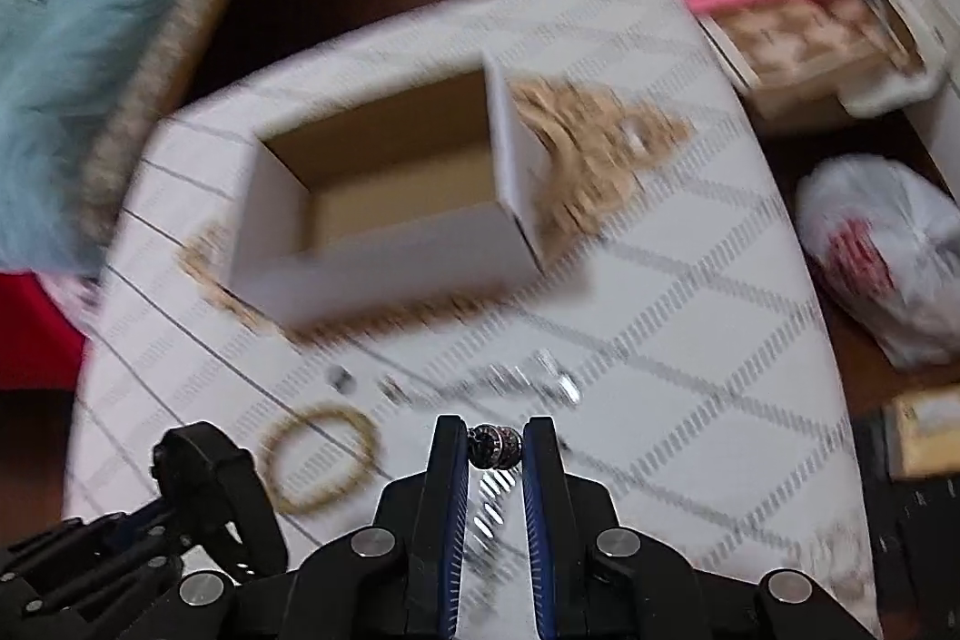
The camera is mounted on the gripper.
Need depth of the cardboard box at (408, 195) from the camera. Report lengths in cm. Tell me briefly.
From where the picture was taken, the cardboard box at (408, 195) is about 37.5 cm away.
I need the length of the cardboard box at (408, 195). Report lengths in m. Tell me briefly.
The estimate for the length of the cardboard box at (408, 195) is 0.205 m.
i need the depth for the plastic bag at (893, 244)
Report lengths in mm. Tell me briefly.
The distance from the camera to the plastic bag at (893, 244) is 501 mm.
